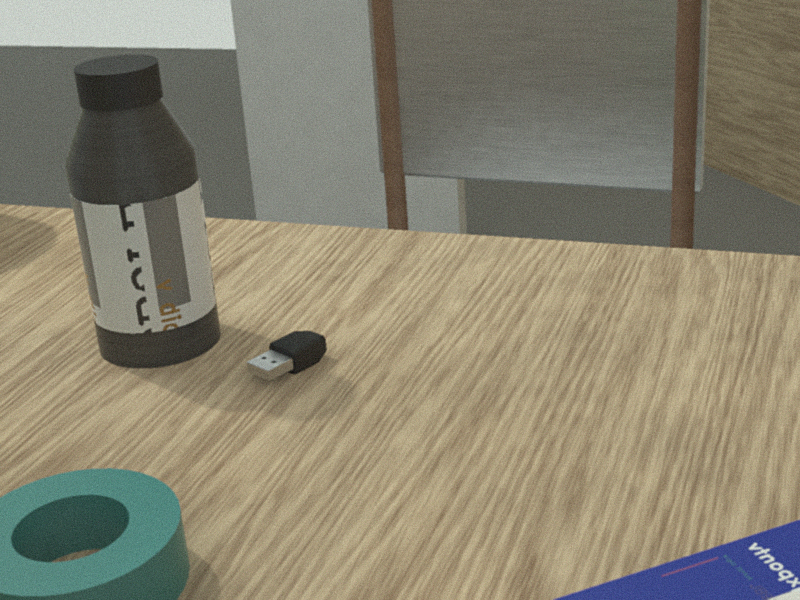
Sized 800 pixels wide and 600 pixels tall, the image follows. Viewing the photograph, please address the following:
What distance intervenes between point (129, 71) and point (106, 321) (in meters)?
0.095

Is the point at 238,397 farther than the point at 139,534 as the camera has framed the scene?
Yes

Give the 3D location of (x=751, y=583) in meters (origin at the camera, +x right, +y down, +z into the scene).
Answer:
(0.089, 0.072, 0.314)

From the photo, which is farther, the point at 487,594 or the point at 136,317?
the point at 136,317

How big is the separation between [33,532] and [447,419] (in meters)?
0.140

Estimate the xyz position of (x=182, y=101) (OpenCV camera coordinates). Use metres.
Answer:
(-0.763, -0.697, 4.350)

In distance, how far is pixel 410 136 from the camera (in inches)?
63.65

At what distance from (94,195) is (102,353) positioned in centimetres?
6.8

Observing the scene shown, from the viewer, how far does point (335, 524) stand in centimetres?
36.8

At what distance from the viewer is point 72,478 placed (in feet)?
1.196

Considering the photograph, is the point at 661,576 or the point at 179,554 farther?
the point at 179,554

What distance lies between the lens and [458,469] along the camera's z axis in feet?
1.282

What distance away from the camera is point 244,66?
9.051 feet

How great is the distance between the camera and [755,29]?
3.061 m

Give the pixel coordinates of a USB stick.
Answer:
(289, 355)

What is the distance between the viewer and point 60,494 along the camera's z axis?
1.171ft

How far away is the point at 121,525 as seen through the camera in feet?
1.168

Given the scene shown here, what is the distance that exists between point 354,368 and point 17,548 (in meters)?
0.151
